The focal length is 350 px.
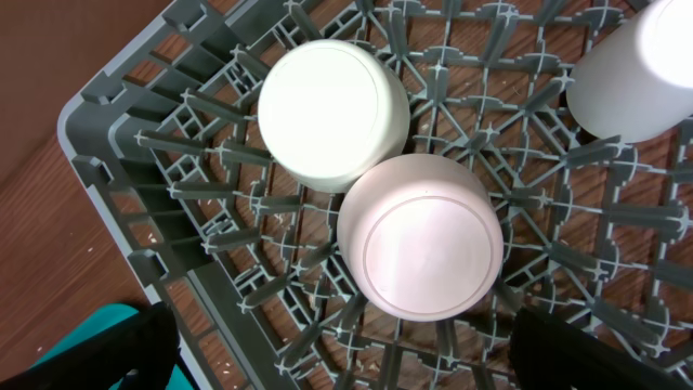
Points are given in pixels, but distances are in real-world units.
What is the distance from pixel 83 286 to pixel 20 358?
5.18 inches

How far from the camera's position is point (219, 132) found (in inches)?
14.17

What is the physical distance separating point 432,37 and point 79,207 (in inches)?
16.88

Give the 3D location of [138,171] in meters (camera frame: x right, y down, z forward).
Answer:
(-0.197, -0.021, 0.335)

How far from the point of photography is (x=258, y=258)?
0.340m

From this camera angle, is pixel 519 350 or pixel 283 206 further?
pixel 283 206

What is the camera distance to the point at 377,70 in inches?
9.23

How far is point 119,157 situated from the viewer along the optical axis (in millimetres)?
323

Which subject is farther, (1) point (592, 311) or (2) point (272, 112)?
(1) point (592, 311)

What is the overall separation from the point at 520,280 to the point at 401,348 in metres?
0.116

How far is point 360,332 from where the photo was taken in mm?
329

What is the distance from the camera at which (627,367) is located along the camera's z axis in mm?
61

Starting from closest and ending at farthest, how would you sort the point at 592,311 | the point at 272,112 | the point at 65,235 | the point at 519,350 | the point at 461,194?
the point at 519,350 → the point at 461,194 → the point at 272,112 → the point at 592,311 → the point at 65,235

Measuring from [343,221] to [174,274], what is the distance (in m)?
0.156

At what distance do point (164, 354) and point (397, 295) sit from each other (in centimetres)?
16.3

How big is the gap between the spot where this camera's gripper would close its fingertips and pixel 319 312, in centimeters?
24.4

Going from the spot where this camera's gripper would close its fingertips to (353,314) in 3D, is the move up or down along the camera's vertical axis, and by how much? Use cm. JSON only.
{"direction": "down", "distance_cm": 5.9}

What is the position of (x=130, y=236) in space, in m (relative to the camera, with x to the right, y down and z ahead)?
(-0.169, 0.034, 0.277)

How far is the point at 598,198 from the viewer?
11.22 inches

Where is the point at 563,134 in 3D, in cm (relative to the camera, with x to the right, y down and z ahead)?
(17.8, -4.7, 28.1)

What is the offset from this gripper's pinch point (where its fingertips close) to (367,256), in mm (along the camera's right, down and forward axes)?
(16, 5, 130)

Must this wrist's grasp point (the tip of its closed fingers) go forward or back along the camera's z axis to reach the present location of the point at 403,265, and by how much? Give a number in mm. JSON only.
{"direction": "forward", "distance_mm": 127}

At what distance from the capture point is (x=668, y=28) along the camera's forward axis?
0.179 metres

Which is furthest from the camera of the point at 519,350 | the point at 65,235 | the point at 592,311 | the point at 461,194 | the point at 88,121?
the point at 65,235

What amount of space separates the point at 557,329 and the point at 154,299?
273 millimetres

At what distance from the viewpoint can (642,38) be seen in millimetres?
185

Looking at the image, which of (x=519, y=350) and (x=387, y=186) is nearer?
(x=519, y=350)
